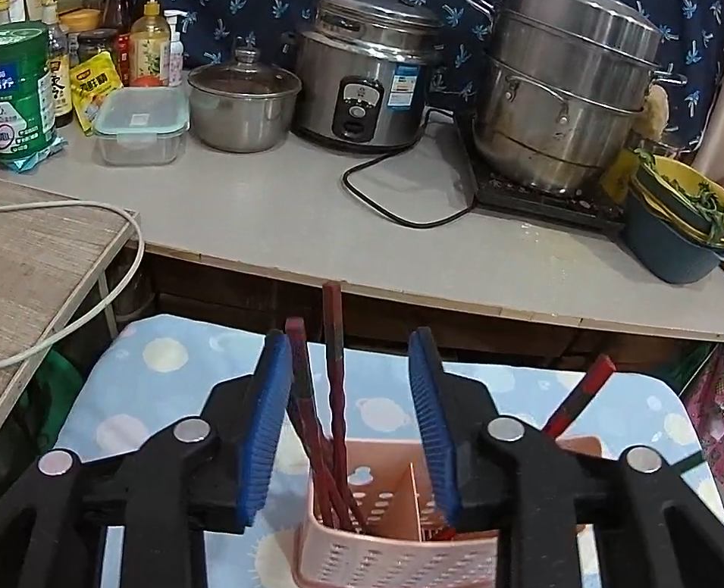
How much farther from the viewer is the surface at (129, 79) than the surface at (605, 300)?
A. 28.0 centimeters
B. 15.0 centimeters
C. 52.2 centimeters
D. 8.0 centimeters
B.
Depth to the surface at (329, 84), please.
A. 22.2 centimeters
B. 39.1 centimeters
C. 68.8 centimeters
C.
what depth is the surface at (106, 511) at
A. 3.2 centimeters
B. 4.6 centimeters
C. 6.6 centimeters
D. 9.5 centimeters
C.
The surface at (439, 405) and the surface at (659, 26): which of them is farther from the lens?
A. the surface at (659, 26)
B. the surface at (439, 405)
A.
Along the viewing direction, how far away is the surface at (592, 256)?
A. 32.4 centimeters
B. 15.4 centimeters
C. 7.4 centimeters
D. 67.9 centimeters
D.
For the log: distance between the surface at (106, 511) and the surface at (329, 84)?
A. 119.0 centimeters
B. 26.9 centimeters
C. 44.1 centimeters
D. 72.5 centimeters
D.
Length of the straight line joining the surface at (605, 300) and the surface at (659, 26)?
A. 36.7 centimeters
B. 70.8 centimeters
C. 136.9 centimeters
B.
